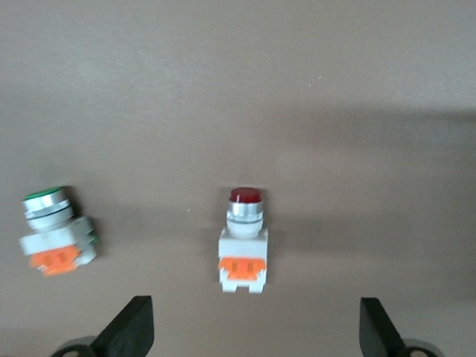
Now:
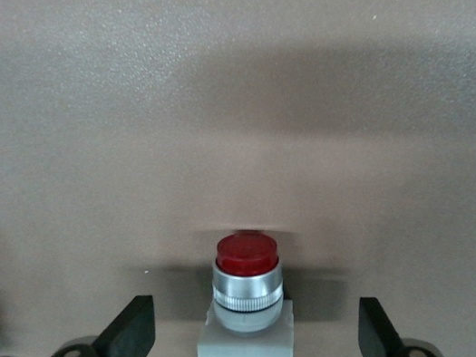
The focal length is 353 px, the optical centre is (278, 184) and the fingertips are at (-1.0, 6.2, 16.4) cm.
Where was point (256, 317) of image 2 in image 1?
[248, 226]
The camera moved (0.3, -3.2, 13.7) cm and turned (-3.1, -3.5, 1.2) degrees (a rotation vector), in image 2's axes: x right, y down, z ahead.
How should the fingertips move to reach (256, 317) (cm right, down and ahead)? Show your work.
In image 1: (248, 226)
Lens distortion: small
Without the rotation = (248, 226) rotated by (3.1, 3.5, -1.2) degrees = (270, 207)
Shift in y = 207 - 317 = -110 px
Pixels from centre = 207 - 184 = 23 px
Depth = (focal length * move down - pixels from centre * move ahead) / shift = (353 * (-3.2) - 23 * 13.7) / (-110) = (-1129.6 - 315.1) / (-110) = -1444.7 / (-110) = 13.1 cm
Right of the camera = (x - centre x) * depth / focal length = (256 - 278) * 13.1 / 353 = -0.8 cm
Down from the camera = (y - centre y) * depth / focal length = (317 - 184) * 13.1 / 353 = 4.9 cm
Offset = (right, down, depth) - fingertips = (-0.8, 4.9, 13.1) - (-1.0, 6.2, 16.4) = (0.2, -1.3, -3.3) cm
Between the fingers? maybe
